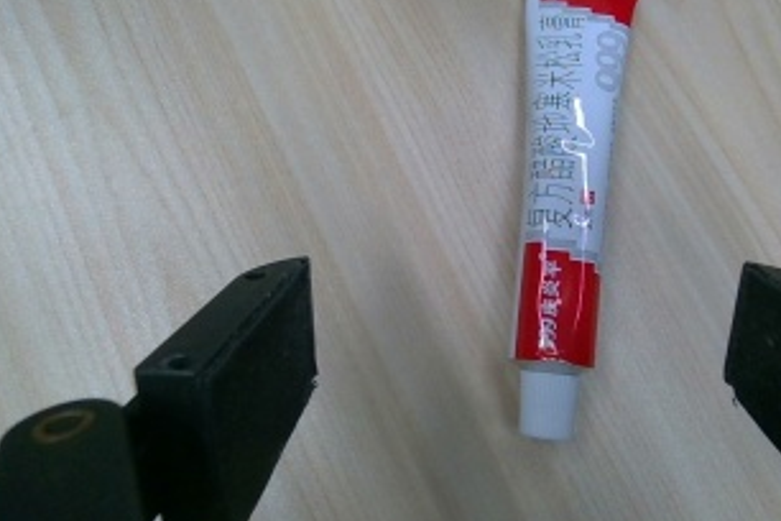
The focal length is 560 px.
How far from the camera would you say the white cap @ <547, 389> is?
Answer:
~13.5 cm.
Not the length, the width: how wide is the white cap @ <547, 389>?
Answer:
~1.3 cm.
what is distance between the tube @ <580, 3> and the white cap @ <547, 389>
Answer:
~10.8 cm.
